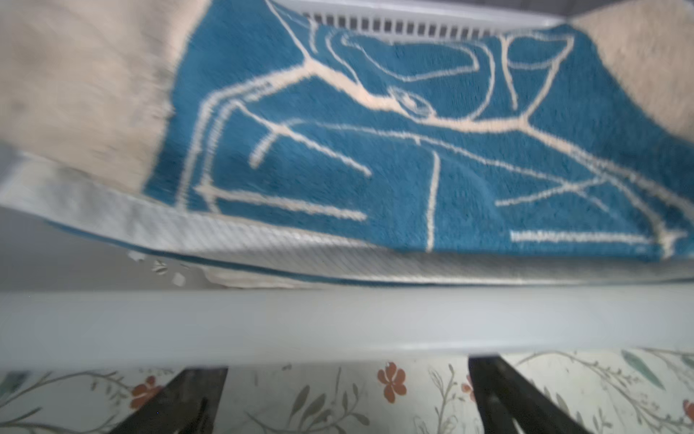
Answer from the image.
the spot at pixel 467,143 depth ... 6 in
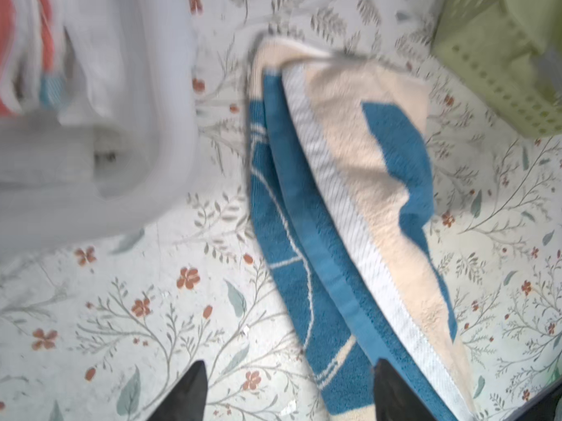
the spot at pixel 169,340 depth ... 8 in
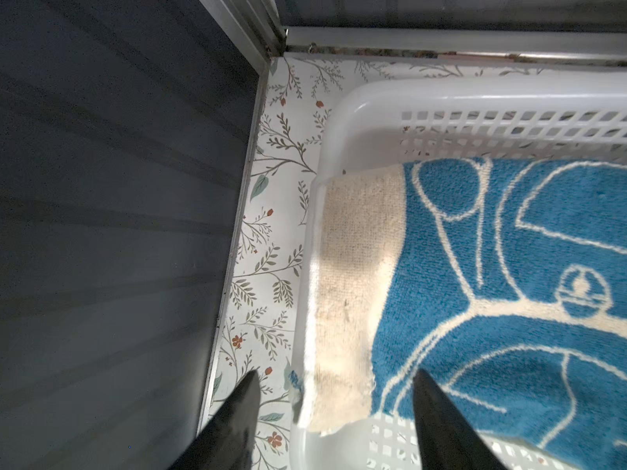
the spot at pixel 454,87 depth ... 6 in
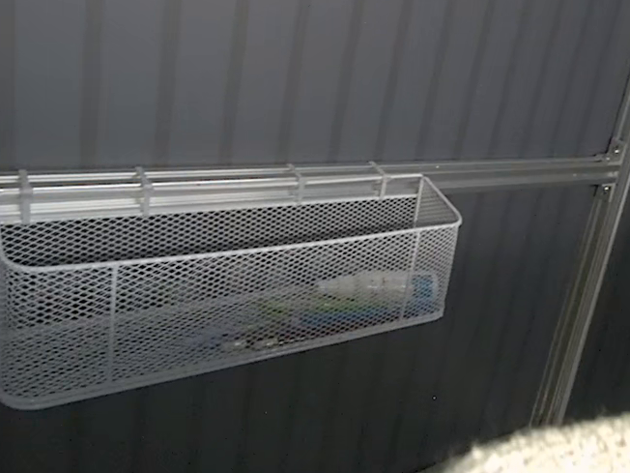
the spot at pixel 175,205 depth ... 25 in
